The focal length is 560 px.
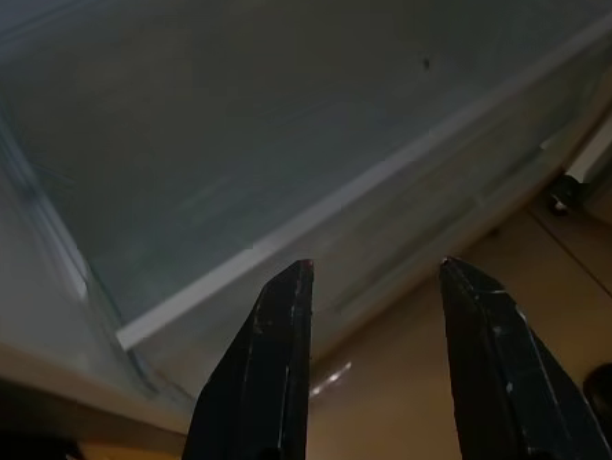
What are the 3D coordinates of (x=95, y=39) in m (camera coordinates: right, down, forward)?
(-0.157, -0.143, 0.429)

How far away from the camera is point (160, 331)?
1.019ft

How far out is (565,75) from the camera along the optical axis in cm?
38.5

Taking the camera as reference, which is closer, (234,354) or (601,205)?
(234,354)

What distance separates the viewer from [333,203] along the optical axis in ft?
1.082

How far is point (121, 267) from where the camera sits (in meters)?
0.524

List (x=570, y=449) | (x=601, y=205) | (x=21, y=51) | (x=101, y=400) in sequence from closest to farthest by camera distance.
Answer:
(x=570, y=449)
(x=101, y=400)
(x=21, y=51)
(x=601, y=205)

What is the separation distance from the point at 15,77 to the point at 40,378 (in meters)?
0.268

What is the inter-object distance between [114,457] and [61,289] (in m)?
0.374

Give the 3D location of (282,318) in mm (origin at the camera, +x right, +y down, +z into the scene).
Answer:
(-3, 14, 87)

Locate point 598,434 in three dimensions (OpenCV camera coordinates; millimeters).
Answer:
(36, 25, 67)

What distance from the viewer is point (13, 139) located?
379mm

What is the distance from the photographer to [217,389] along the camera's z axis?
0.254ft

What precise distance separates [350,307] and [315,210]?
0.220 meters

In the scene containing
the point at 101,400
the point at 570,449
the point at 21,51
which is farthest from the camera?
the point at 21,51

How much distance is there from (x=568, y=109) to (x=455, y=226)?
0.488 ft

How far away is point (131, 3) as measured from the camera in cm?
42.7

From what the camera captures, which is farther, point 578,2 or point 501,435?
point 578,2

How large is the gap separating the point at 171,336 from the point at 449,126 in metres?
0.210

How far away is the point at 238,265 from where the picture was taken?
1.040 ft

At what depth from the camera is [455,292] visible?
9.7 centimetres

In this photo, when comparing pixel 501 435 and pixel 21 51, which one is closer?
pixel 501 435

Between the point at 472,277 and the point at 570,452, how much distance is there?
0.034 metres
